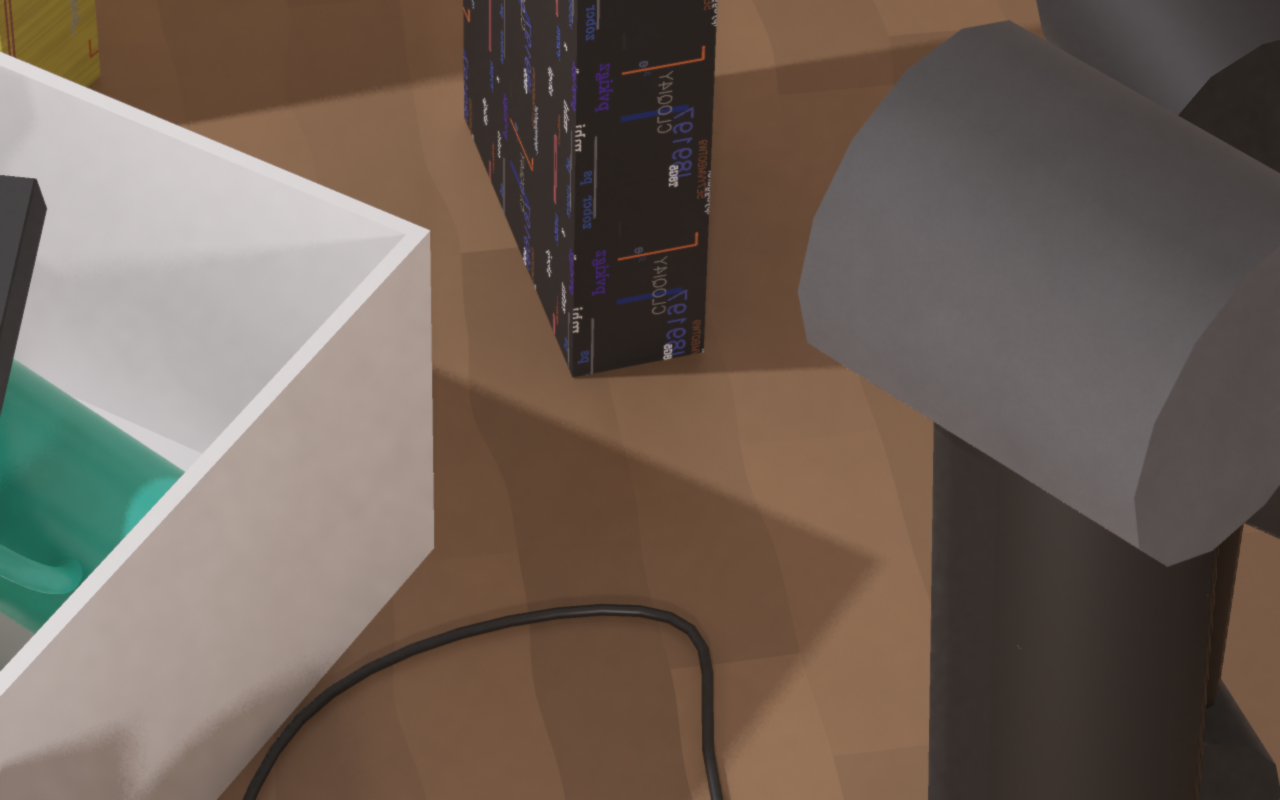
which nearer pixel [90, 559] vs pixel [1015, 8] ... Pixel [90, 559].
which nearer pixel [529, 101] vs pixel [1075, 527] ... Pixel [1075, 527].
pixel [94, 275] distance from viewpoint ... 198 cm.
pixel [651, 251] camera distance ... 202 cm.
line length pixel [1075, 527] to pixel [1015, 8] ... 110 cm.
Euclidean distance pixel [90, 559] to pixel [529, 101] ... 31 cm.
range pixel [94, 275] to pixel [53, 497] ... 16 cm.
